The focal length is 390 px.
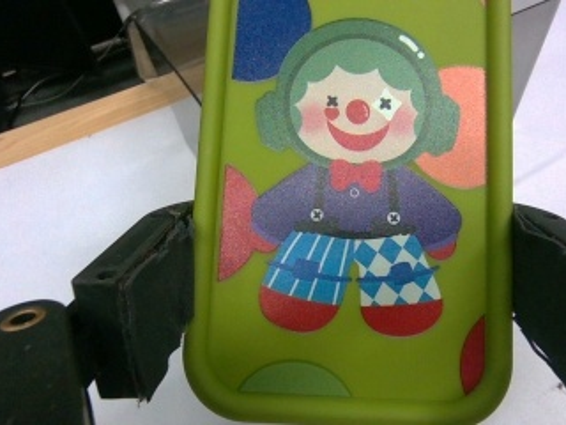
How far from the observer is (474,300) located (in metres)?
0.080

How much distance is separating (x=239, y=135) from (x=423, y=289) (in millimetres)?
53

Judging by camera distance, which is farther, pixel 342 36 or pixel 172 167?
pixel 172 167

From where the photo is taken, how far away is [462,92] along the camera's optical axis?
8.4 centimetres

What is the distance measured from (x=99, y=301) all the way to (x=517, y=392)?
18.6 cm

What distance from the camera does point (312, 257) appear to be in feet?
0.276

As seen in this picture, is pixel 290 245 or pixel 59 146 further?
pixel 59 146

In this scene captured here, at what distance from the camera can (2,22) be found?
1447 millimetres

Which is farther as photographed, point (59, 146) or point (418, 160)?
point (59, 146)

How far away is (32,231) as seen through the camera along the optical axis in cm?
28.2

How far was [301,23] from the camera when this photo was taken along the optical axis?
9.0cm

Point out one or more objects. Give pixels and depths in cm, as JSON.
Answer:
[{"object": "cartoon clown", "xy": [352, 177], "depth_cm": 8.5}]

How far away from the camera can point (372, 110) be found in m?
0.086

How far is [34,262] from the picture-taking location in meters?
0.262

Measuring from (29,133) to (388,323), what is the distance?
0.430 m

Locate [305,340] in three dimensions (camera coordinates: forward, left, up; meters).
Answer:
(0.083, -0.005, -0.028)

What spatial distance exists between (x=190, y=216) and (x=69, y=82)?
77.66 inches

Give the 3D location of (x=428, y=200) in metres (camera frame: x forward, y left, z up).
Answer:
(0.083, -0.032, 0.003)
